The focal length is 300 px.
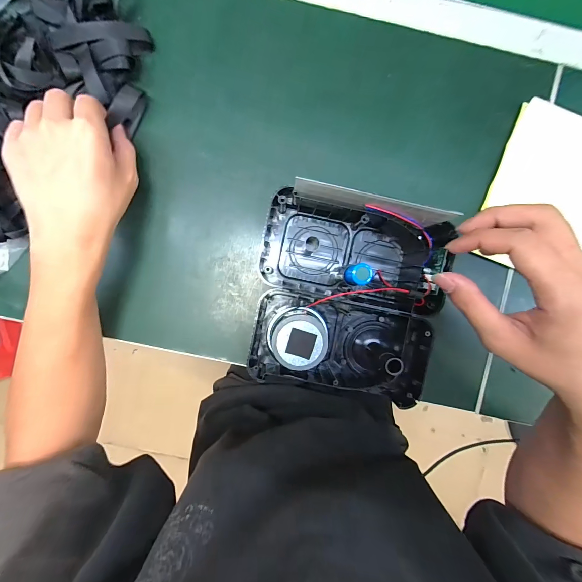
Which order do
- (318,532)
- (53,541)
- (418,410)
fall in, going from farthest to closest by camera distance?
(418,410) > (318,532) > (53,541)

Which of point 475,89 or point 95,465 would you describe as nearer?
point 95,465

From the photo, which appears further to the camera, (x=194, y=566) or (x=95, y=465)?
(x=95, y=465)

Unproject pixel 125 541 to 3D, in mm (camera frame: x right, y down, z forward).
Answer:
(-124, 188, 222)

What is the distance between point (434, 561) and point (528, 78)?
1.602 ft

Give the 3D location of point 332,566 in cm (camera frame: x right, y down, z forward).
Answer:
(3.2, 21.2, 22.7)

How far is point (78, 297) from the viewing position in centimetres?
25.7

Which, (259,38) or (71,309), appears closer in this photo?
(71,309)

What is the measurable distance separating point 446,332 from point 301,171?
0.275 metres

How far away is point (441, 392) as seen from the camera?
0.377 metres

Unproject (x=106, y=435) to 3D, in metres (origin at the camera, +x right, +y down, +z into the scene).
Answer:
(-0.704, 0.553, 1.129)

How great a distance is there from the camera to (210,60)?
1.088 feet

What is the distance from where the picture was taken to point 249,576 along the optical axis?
0.212m

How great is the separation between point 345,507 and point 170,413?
1063 millimetres

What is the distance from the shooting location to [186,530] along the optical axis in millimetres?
229

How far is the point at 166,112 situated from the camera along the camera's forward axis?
0.318 metres

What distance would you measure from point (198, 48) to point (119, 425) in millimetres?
1260

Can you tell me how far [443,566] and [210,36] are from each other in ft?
1.855

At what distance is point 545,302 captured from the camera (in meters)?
0.182

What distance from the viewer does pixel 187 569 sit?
0.686 ft

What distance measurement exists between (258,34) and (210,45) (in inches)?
2.22

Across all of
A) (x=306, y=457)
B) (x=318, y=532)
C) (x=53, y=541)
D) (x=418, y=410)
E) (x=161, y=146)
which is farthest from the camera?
(x=418, y=410)

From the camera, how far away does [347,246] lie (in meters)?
0.322
